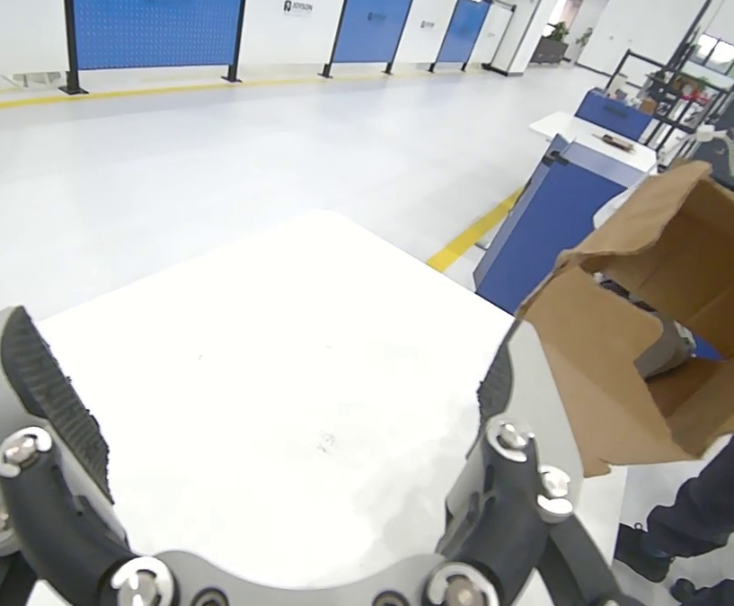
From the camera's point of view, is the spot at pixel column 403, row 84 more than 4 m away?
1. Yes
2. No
1

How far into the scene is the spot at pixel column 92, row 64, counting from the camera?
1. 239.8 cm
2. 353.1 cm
1

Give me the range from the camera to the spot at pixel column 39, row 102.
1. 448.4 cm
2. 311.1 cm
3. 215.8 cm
3

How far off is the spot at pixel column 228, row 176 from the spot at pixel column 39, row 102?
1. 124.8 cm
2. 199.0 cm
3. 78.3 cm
1

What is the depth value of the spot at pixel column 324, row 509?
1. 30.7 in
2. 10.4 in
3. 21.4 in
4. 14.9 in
4

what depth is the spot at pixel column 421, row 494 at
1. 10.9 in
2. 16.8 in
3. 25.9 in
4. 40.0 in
2

